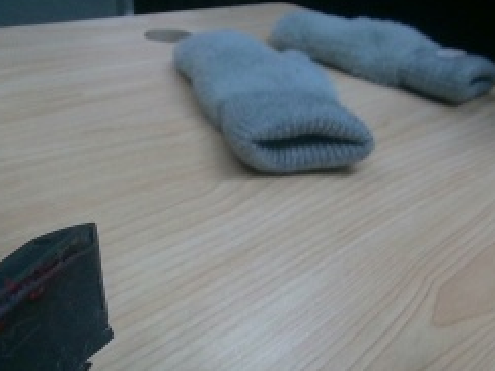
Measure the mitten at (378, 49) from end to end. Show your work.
Physical span ~ 21.1 cm
Edges: (283, 18), (491, 87)
Apparent span = sqrt((491 - 283)**2 + (87 - 18)**2) = 219 px
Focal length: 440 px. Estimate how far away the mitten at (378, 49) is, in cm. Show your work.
Distance = focal length * physical span / apparent span = 440 * 21.1 / 219 = 42.4 cm
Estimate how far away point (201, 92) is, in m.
0.299
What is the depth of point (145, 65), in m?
0.382
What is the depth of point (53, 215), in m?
0.207
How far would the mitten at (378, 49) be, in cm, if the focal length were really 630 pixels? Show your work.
Distance = focal length * physical span / apparent span = 630 * 21.1 / 219 = 60.7 cm
